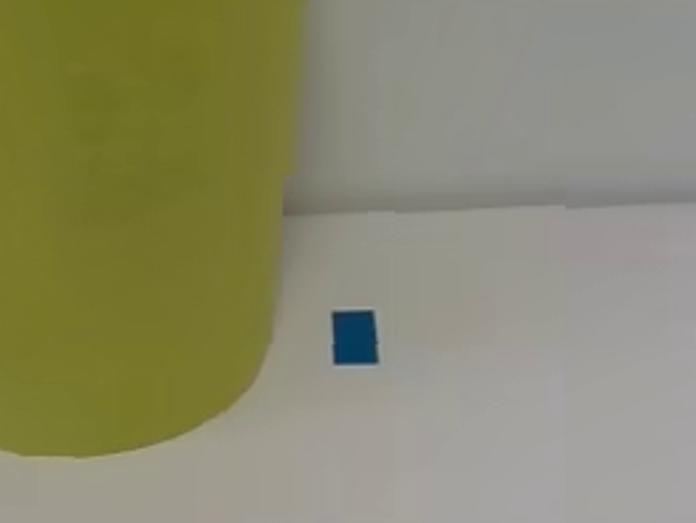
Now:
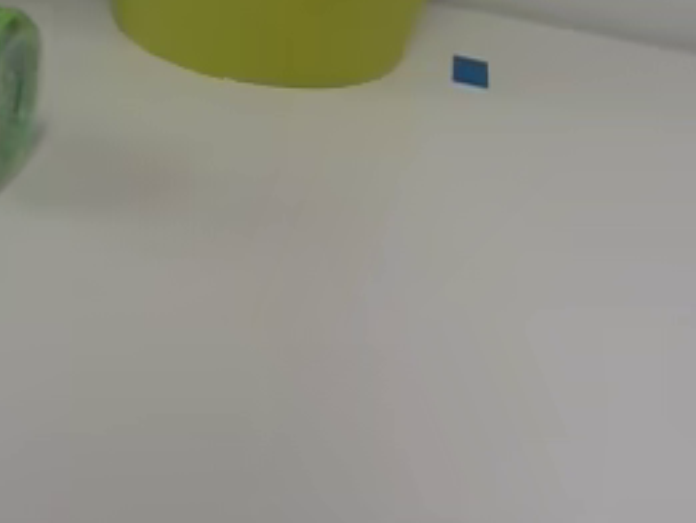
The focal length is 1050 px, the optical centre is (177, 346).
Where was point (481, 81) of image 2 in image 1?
[368, 350]
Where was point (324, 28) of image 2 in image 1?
[159, 385]
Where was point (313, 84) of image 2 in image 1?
[166, 438]
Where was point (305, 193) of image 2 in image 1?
out of view
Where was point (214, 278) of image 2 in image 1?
out of view
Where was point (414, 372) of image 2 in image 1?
out of view
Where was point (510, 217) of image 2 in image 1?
out of view
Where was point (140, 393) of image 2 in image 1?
out of view
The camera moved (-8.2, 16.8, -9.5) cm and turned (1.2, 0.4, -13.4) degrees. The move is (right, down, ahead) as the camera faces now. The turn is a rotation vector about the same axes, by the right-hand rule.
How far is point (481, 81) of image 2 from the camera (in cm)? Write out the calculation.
In image 1: (368, 350)
Lens distortion: small
Corrected for the turn = (368, 350) rotated by (-1.2, -0.4, 13.4) degrees = (352, 415)
Shift in y = 415 - 81 = 334 px
Pixels from centre = 415 - 346 = 69 px
Depth = (focal length · move down - pixels from centre · move ahead) / shift = (1050 · 16.8 - 69 · (-9.5)) / 334 = (17640 - (-655.5)) / 334 = 18295.5 / 334 = 54.8 cm
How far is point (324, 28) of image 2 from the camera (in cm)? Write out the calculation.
In image 1: (159, 385)
Lens distortion: small
Corrected for the turn = (159, 385) rotated by (-1.2, -0.4, 13.4) degrees = (141, 401)
Shift in y = 401 - 28 = 373 px
Pixels from centre = 401 - 346 = 55 px
Depth = (focal length · move down - pixels from centre · move ahead) / shift = (1050 · 16.8 - 55 · (-9.5)) / 373 = (17640 - (-522.5)) / 373 = 18162.5 / 373 = 48.7 cm
